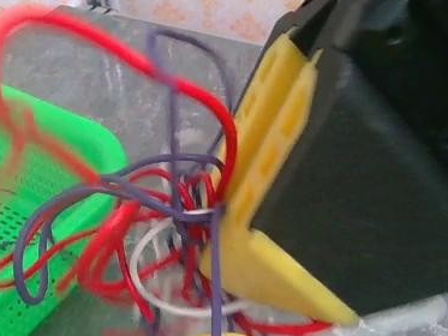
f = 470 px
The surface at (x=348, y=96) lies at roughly 3.2 in from the camera.
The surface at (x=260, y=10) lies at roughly 27.3 in from the camera.
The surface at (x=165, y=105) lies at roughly 20.7 in from the camera.
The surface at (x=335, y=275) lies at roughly 3.9 in from the camera.
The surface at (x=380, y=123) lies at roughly 3.3 in from the camera.
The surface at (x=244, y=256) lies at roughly 4.0 in from the camera.
